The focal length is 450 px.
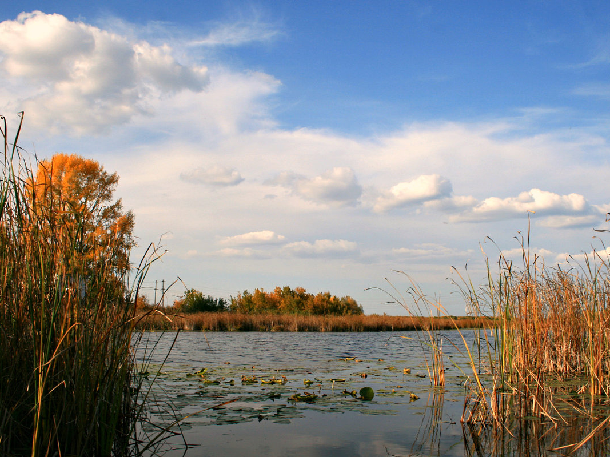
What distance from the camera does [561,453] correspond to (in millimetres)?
3536

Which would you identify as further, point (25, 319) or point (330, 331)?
point (330, 331)

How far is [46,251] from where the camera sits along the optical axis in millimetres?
2717

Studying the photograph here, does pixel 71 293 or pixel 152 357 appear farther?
pixel 152 357

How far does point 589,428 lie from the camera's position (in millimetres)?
4196

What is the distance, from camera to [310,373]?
825 centimetres

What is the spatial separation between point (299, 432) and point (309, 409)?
0.93 metres

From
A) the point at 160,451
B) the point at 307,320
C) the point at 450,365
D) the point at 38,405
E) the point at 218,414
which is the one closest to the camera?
the point at 38,405

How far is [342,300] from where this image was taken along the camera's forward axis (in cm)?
4192

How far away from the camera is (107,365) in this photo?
2910mm

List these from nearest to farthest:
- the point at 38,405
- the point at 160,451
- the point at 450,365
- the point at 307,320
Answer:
1. the point at 38,405
2. the point at 160,451
3. the point at 450,365
4. the point at 307,320

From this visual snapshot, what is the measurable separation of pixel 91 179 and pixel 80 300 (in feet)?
87.8

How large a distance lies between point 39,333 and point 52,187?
889 mm

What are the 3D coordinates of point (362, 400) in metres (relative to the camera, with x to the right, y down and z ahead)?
(0.72, 2.17, 5.70)

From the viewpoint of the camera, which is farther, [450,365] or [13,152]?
[450,365]

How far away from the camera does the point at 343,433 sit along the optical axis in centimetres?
423

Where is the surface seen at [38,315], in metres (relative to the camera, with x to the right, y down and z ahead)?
(-1.50, 0.49, 2.53)

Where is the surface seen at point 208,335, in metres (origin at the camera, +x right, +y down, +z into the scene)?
(-4.54, 5.04, 21.13)

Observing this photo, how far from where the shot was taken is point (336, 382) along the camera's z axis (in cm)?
717

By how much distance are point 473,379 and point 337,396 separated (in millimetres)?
2500

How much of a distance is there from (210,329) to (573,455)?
23.2m

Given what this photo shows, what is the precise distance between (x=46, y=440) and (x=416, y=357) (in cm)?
1102

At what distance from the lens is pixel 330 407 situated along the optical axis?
207 inches
